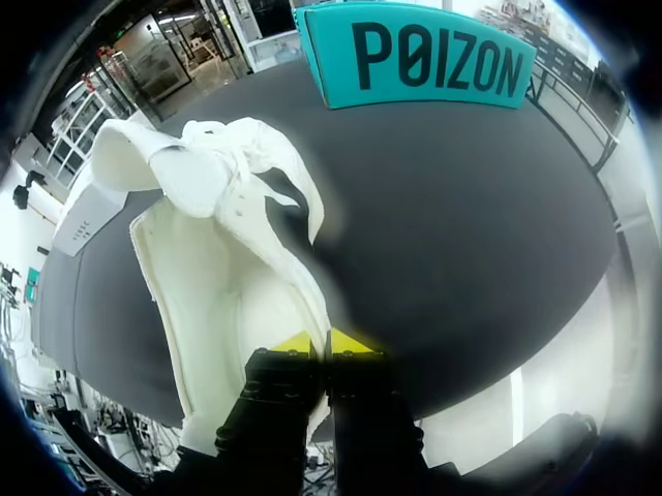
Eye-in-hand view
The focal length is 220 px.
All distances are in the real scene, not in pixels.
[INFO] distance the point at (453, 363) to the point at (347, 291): 0.107m
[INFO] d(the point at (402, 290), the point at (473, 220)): 0.101m
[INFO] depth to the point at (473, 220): 0.172m
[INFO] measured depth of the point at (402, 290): 0.162m
